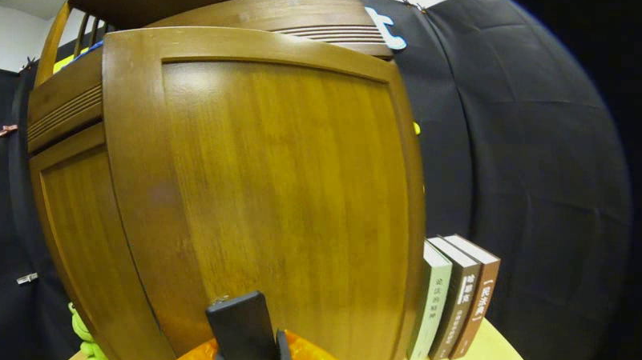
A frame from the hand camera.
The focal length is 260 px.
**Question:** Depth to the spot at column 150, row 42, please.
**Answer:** 10.4 centimetres.

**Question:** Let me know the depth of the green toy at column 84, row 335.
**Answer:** 29.9 centimetres.

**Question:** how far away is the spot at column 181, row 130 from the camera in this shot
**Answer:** 12.1 centimetres.

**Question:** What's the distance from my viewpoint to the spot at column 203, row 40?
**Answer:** 12.5 centimetres.

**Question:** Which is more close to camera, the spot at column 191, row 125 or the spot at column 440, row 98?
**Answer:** The spot at column 191, row 125.

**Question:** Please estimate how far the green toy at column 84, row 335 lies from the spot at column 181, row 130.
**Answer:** 66.8 centimetres.

